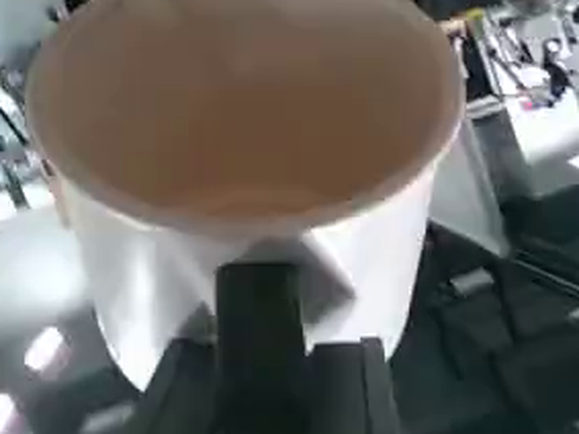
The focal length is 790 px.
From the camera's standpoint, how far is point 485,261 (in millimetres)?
6630

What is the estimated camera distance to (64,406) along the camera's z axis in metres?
6.814

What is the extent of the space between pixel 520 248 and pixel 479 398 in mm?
1715

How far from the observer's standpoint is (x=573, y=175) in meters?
6.314

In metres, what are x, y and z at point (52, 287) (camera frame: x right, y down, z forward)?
(-2.143, 0.621, 7.377)

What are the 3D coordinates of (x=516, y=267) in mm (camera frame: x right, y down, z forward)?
(1807, 391, 6304)

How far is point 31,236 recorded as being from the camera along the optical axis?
729.0cm

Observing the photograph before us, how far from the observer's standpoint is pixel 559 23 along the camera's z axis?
528.9 centimetres

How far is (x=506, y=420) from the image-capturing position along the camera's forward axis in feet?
16.145

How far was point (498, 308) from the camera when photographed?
5.984m

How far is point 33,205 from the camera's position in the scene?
727.2cm

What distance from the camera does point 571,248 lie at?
241.40 inches

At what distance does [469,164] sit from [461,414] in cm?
208.6

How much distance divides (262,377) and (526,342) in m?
5.663

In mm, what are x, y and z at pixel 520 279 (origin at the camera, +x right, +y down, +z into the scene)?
(1790, 475, 6141)
